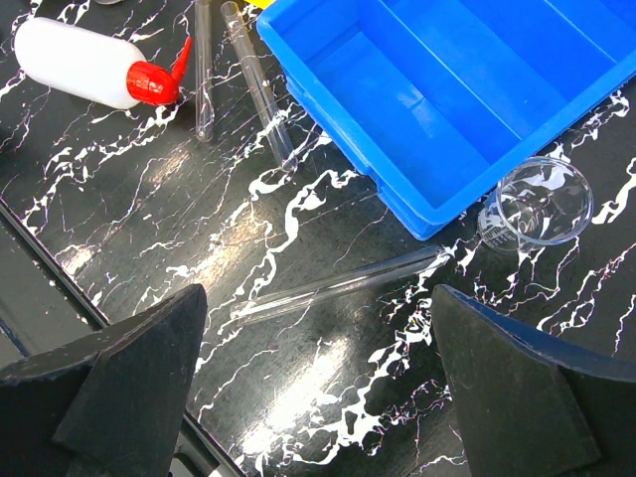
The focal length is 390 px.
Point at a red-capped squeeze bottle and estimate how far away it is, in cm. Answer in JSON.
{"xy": [94, 65], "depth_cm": 33.2}
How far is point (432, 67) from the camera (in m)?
0.289
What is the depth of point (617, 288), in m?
0.292
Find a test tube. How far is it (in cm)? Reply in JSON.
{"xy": [338, 286], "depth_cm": 32.2}
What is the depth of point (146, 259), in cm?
35.0
